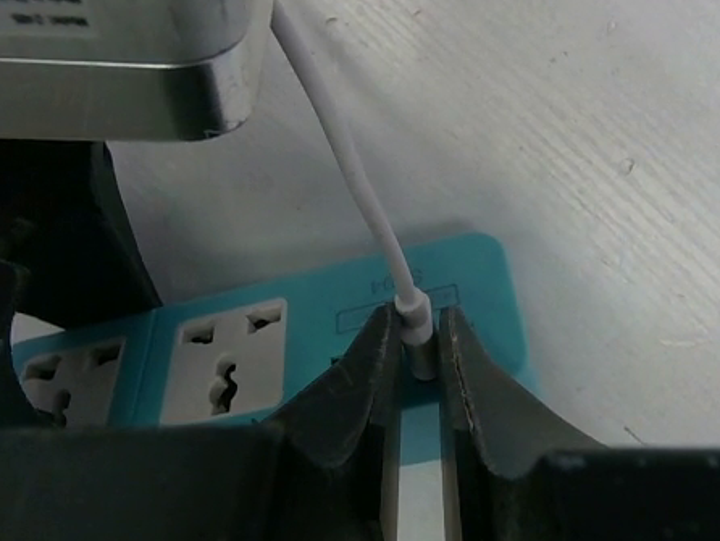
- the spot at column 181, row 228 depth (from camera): 21.5 centimetres
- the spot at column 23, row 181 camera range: 14.9 centimetres
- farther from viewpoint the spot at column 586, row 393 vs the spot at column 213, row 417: the spot at column 586, row 393
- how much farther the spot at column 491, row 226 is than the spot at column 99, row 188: 3.7 centimetres
